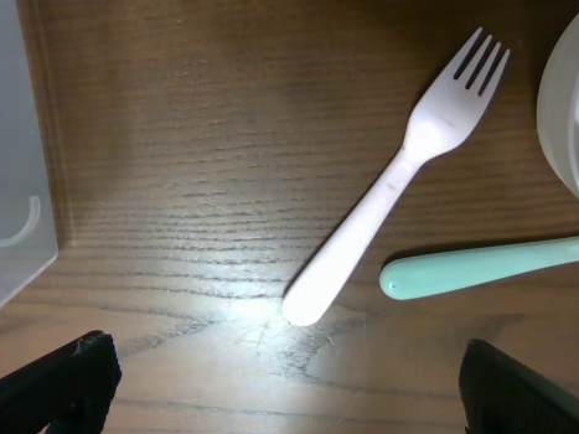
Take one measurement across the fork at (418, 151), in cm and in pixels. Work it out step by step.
Actual span: about 16.0 cm
Endpoints: (291, 321), (499, 44)
Span in the image = sqrt((499 - 291)^2 + (321 - 44)^2) = 346 px
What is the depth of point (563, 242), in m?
0.19
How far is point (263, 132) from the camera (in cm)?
18.5
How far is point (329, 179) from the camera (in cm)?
19.0
